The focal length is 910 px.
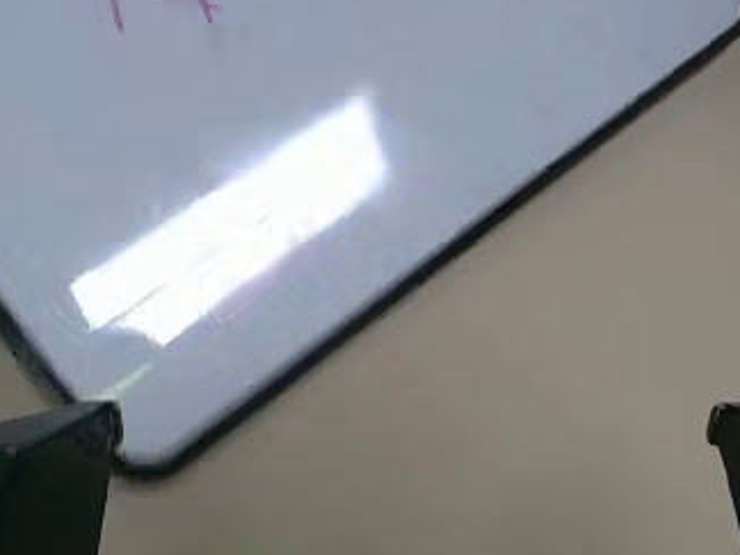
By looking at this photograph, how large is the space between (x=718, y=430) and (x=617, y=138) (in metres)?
0.19

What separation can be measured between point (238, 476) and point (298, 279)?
1.81 inches

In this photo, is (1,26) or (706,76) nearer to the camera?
(1,26)

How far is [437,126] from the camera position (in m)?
0.23

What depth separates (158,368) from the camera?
0.18m

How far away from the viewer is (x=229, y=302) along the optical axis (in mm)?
195

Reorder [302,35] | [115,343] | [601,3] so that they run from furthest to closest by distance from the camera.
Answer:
[601,3] → [302,35] → [115,343]

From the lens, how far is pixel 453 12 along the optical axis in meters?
0.25

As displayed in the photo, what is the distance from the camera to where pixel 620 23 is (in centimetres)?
27.9

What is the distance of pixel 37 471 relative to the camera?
0.07 m

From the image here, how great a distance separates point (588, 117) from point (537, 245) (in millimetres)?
44

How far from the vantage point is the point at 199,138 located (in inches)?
8.02

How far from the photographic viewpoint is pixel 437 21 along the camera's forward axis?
246 millimetres

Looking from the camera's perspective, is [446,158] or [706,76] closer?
[446,158]

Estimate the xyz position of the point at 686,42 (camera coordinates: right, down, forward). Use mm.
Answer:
(99, -73, 291)

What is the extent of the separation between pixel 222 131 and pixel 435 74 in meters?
0.06

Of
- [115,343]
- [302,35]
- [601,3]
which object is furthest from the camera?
[601,3]

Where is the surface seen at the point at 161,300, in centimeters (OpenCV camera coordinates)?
(-4.4, 0.5, 18.8)

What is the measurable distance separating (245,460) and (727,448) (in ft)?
0.37

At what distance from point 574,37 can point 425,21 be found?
50 mm

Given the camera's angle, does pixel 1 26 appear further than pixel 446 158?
No

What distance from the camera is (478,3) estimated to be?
255 millimetres

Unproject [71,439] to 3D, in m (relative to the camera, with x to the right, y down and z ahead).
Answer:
(-0.029, 0.016, 0.084)
